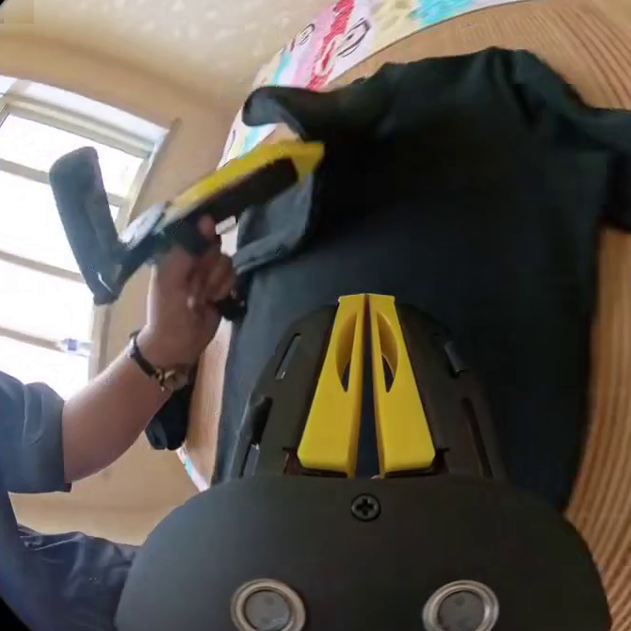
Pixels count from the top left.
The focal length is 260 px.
1. Find the distance between the point at (497, 157) and the camera.
A. 16.4 cm B. 3.6 cm C. 35.1 cm D. 7.7 cm
A
2. How far from the camera would you say the point at (410, 84) is?
A. 35.1 cm B. 23.4 cm C. 15.6 cm
B
3. Could you figure out which of the point at (429, 108) and the point at (163, 121) is farther away?
A. the point at (163, 121) B. the point at (429, 108)
A
4. Pick the farther one: the point at (556, 261) or the point at (477, 222).
A. the point at (556, 261) B. the point at (477, 222)
B
5. Depth estimate for the point at (558, 187), please.
A. 2.1 cm B. 7.0 cm C. 3.9 cm D. 12.7 cm
D
6. Find the real distance, not the image one, between the point at (477, 222) and the point at (497, 157).
A. 6.5 cm B. 4.6 cm
A
